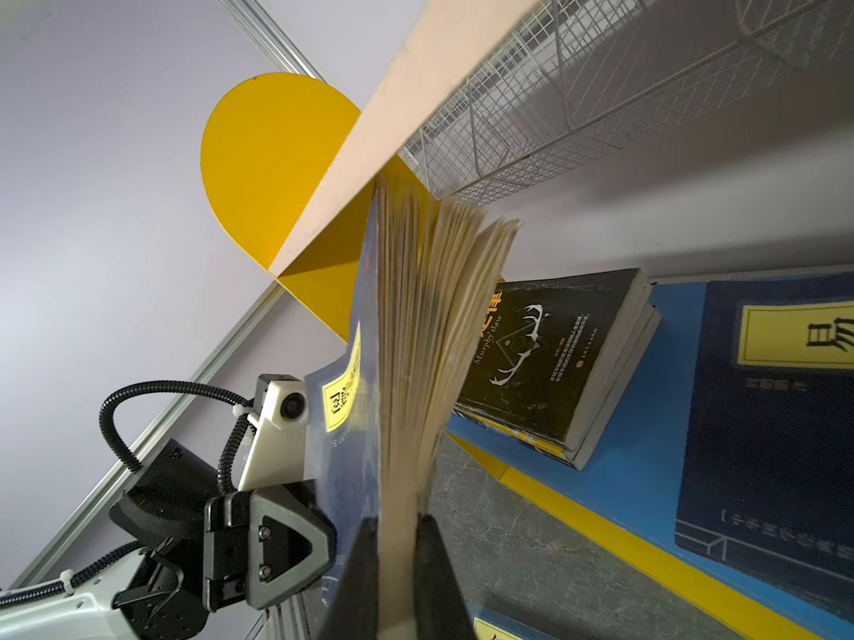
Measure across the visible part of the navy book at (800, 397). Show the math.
True size ≈ 13.6 cm
Endpoints: (800, 278), (800, 597)
Size in pixels = 597 - 278 = 319 px
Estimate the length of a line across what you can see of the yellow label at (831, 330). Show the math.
True size ≈ 3.0 cm
Endpoints: (831, 302), (831, 368)
Size in pixels = 368 - 302 = 66 px
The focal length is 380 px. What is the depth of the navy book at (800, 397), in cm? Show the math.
Depth = focal length * true size / size in pixels = 380 * 13.6 / 319 = 16.2 cm
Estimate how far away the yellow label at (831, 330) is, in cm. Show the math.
Depth = focal length * true size / size in pixels = 380 * 3.0 / 66 = 17.3 cm
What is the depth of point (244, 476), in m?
0.272
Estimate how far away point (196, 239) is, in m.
0.692
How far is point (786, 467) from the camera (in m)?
0.167
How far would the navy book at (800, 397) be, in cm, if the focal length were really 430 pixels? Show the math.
Depth = focal length * true size / size in pixels = 430 * 13.6 / 319 = 18.3 cm
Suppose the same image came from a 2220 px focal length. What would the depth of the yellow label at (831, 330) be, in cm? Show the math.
Depth = focal length * true size / size in pixels = 2220 * 3.0 / 66 = 100.9 cm
